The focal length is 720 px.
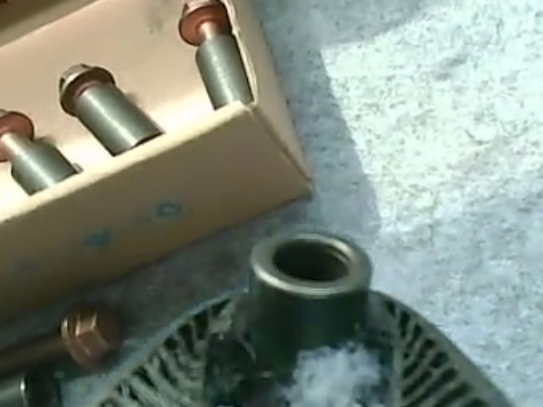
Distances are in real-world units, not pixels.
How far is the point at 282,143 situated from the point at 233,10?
0.133ft

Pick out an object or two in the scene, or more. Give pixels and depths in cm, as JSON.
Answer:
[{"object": "held sleeve", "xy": [308, 266], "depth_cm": 12.0}]

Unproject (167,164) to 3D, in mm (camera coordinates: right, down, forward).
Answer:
(-27, -10, 195)

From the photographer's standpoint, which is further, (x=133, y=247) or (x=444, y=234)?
(x=133, y=247)

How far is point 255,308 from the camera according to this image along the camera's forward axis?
0.111 meters

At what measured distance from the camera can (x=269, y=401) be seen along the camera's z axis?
0.112 metres

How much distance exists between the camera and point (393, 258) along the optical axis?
0.208m

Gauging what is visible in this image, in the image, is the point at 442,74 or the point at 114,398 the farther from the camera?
the point at 442,74

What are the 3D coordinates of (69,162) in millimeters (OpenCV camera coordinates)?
(-69, -14, 256)

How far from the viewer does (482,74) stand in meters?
0.221

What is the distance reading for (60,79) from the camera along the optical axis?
262mm

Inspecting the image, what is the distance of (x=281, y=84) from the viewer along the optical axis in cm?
24.7

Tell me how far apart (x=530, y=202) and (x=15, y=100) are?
20.0 cm

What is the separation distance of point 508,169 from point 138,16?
159mm

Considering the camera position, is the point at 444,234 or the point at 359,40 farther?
the point at 359,40

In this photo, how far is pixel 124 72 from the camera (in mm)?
277

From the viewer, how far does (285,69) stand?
251mm
